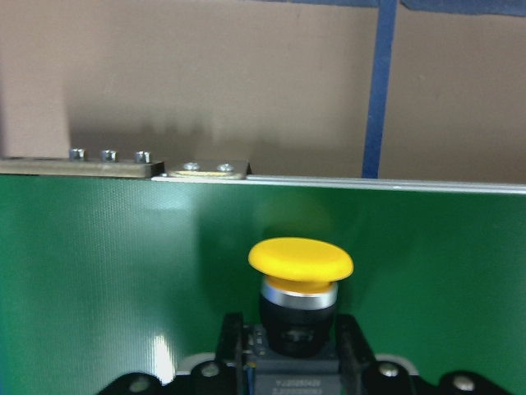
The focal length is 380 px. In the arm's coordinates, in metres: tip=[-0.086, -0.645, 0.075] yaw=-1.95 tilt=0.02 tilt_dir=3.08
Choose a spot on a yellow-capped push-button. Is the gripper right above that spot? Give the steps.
Yellow-capped push-button: pixel (298, 263)
Where the gripper would land: (294, 335)
Offset right in the image ≈ 0.001 m
Offset up in the image ≈ 0.035 m
Image right, in the arm's axes = (cos(yaw), sin(yaw)) = (cos(-1.95), sin(-1.95)) = (-0.370, -0.929)
Image up, in the arm's axes = (-sin(yaw), cos(yaw)) = (0.929, -0.370)
Move = offset right · image right + offset up · image up = 0.001 · (-0.370, -0.929) + 0.035 · (0.929, -0.370) = (0.032, -0.014) m
New position = tip + move = (-0.086, -0.645) + (0.032, -0.014) = (-0.054, -0.659) m
Length of the move = √(0.032² + (-0.014)²) = 0.035 m
Lined up (within 0.02 m)? 0.035 ≥ 0.02, so no
